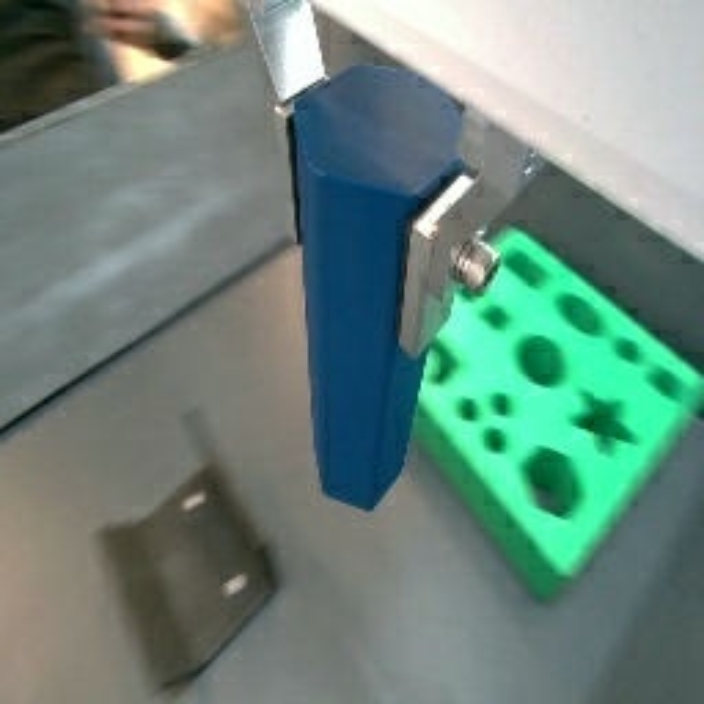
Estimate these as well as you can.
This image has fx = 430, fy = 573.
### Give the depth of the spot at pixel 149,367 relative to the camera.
49.6 cm

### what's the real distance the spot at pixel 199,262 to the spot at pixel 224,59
20.1 cm

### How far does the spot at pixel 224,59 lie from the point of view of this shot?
55.0 cm

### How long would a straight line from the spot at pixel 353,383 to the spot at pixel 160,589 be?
29.5 cm

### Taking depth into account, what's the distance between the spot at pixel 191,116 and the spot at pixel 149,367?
24.1 cm

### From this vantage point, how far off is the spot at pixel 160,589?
36.0 cm

